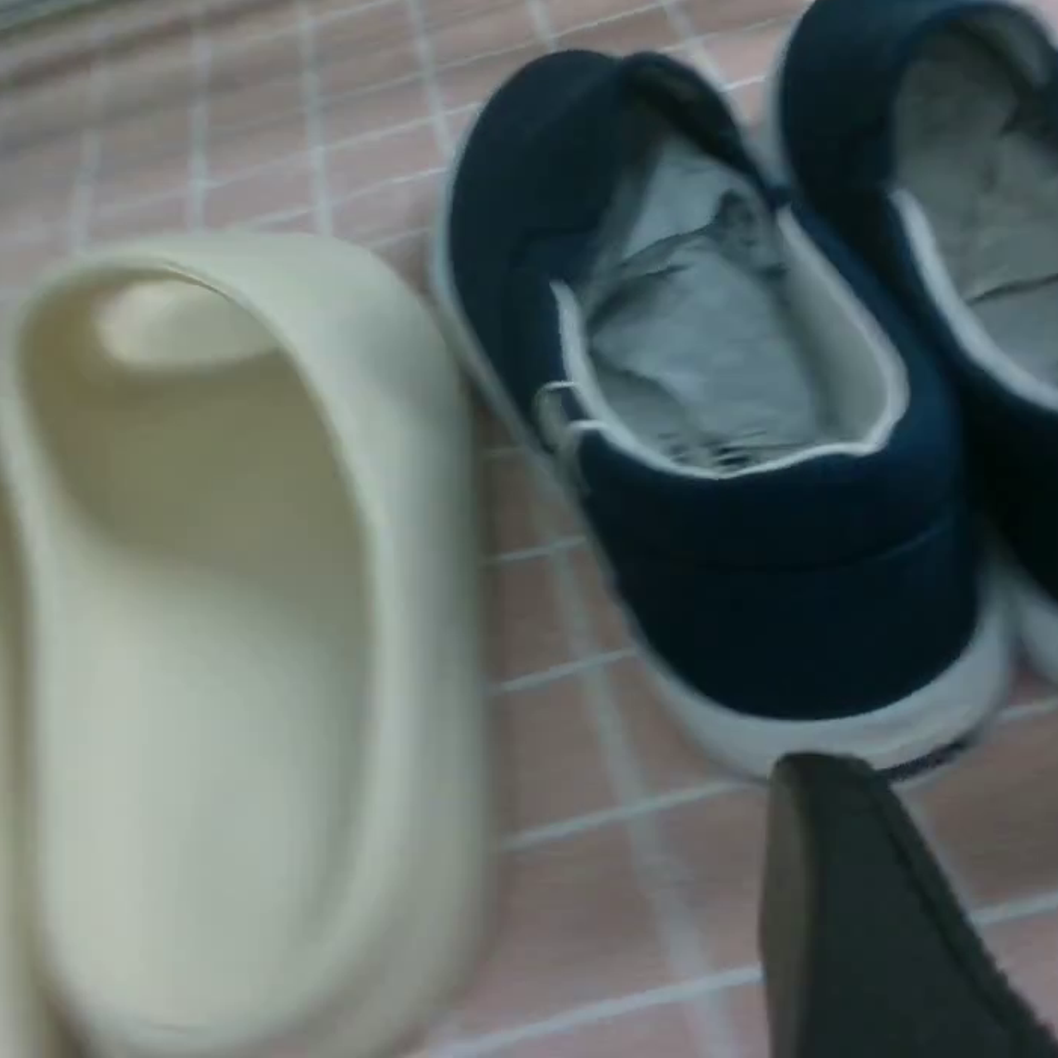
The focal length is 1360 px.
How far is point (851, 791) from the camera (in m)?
0.11
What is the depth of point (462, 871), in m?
0.26
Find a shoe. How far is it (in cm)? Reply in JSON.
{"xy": [676, 331], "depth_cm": 32.2}
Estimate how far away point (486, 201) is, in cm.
33.9
